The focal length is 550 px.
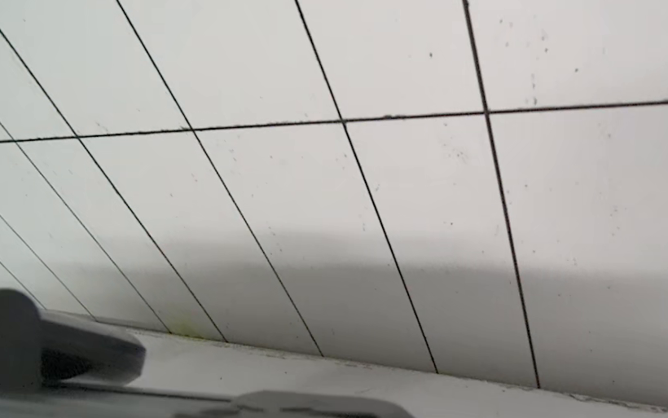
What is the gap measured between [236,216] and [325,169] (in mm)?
61

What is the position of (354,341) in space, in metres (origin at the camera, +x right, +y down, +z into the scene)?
(0.012, 0.063, 0.276)

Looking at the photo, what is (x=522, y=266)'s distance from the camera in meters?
0.200

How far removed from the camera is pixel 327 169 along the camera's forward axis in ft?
0.738

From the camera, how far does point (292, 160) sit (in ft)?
0.760

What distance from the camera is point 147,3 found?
0.224 m

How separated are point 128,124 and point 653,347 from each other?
24.0 cm

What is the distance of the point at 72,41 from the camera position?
256 mm

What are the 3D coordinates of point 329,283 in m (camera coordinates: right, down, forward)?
(0.000, 0.033, 0.260)

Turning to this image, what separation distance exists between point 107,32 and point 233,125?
0.058m

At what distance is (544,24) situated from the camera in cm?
15.2

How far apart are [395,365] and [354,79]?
0.143 meters

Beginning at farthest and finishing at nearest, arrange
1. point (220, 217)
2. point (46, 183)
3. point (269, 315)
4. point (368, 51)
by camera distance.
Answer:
point (46, 183) → point (269, 315) → point (220, 217) → point (368, 51)

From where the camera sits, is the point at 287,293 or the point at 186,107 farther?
the point at 287,293

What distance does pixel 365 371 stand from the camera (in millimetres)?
294

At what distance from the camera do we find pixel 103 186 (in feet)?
1.007

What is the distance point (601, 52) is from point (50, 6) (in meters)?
0.214

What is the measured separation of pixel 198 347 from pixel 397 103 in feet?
0.778

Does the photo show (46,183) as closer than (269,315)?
No

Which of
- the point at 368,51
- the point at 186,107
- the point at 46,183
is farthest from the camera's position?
the point at 46,183

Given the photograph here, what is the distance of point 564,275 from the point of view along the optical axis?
7.55 inches

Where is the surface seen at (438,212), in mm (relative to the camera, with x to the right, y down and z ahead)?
(41, 1, 207)

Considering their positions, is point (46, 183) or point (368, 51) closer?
point (368, 51)
